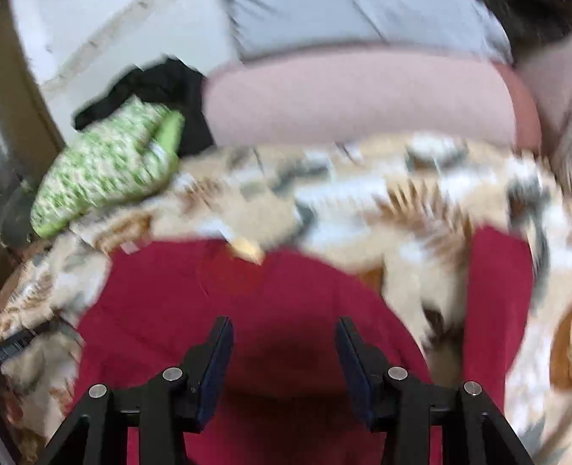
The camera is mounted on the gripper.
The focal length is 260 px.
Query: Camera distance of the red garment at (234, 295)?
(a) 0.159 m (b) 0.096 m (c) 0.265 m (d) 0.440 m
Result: (c)
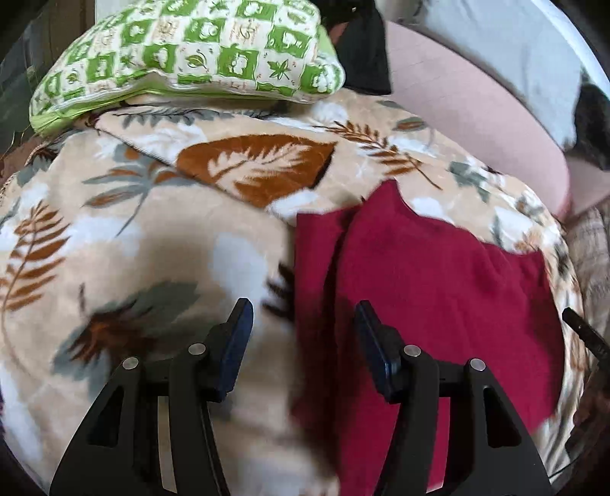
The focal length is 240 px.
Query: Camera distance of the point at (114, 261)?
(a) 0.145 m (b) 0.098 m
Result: (a)
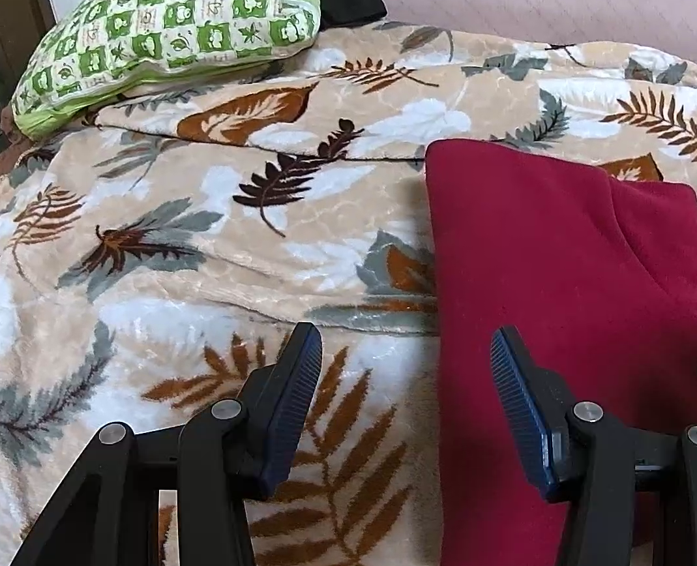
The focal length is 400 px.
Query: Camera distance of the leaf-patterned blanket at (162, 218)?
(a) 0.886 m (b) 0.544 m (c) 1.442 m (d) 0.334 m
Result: (d)
